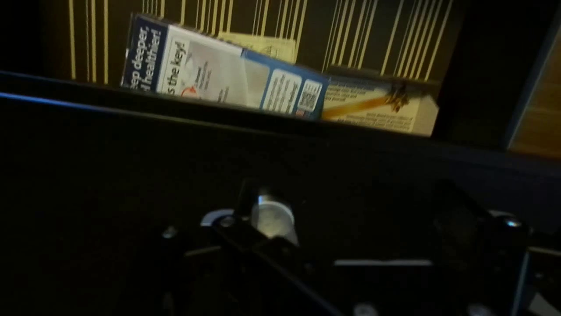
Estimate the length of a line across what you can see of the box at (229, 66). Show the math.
Real span ≈ 18.3 cm
Edges: (127, 50), (327, 83)
Apparent span = √((327 - 127)² + (83 - 50)²) = 203 px
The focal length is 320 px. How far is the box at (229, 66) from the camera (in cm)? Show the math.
Distance = focal length · real span / apparent span = 320 · 18.3 / 203 = 28.8 cm
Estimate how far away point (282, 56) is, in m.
0.426
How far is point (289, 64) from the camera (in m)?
0.301
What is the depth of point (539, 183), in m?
0.338
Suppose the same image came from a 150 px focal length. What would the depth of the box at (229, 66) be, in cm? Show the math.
Distance = focal length · real span / apparent span = 150 · 18.3 / 203 = 13.5 cm
